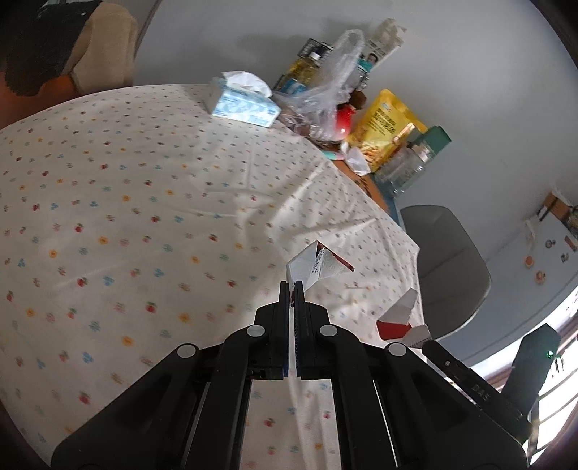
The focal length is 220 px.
[request] Please determine whether the flowered tablecloth at (145, 203) is closer to the camera than the tissue box at (245, 98). (Y/N)
[reply] Y
[request] Give an estimate of the distance between the spot at (184, 349) and the tissue box at (245, 98). I need it in cm.
[reply] 40.9
[request] Hey, which is nearer the camera, the spot at (177, 116) or the spot at (344, 381)?
[reply] spot at (344, 381)
[request] What's the distance from my viewpoint to the spot at (224, 304)? I need it in cm.
[reply] 16.2
[request] Now determine: the spot at (274, 152) or the spot at (184, 349), which is farther from the camera?
[reply] spot at (274, 152)
[request] Quick one: depth of the spot at (355, 54)? I need it in cm.
[reply] 44.5
[request] What's the camera's distance to the spot at (203, 237)? I need it in cm.
[reply] 19.0
[request] Not the pixel distance, the real one: how far is the flowered tablecloth at (145, 203) from the spot at (355, 54)? I need it in cm.
[reply] 62.1
